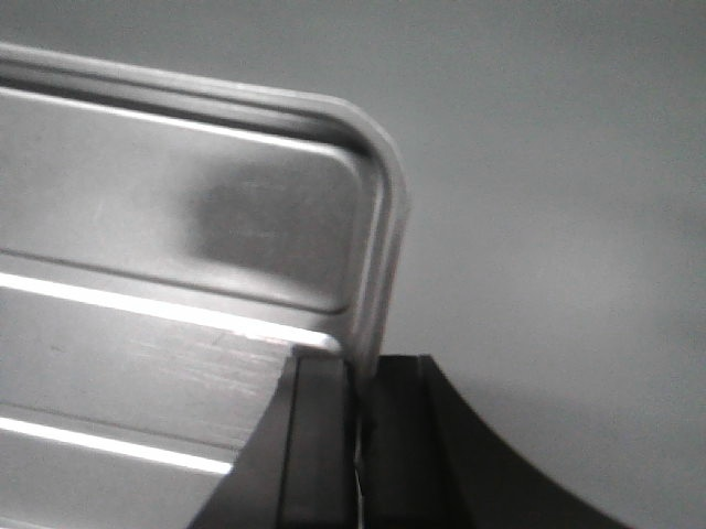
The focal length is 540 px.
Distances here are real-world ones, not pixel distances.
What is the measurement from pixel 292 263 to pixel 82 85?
0.188ft

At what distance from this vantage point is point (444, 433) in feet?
0.274

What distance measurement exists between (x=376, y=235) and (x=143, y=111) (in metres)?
0.055

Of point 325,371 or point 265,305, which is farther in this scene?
point 265,305

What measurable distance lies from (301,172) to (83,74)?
49mm

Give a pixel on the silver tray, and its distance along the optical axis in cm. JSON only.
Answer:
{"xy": [178, 244], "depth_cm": 12.8}

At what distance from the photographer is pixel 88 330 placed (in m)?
0.135

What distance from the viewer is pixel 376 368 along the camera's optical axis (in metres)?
0.107

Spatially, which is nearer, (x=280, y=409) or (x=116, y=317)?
(x=280, y=409)

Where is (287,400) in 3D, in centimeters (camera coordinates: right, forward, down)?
(-1.1, 9.7, 2.7)

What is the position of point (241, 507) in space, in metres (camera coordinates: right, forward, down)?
(-0.014, 0.069, 0.033)

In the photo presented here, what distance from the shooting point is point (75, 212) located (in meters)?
0.127

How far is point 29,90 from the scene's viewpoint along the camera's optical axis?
11.7 cm

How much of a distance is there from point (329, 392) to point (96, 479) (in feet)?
0.273

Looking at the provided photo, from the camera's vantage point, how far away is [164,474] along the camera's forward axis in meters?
0.139

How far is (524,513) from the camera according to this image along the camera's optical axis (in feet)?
0.211

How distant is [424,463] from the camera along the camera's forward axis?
0.083 metres

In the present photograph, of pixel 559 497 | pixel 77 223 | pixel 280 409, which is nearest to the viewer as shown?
pixel 559 497
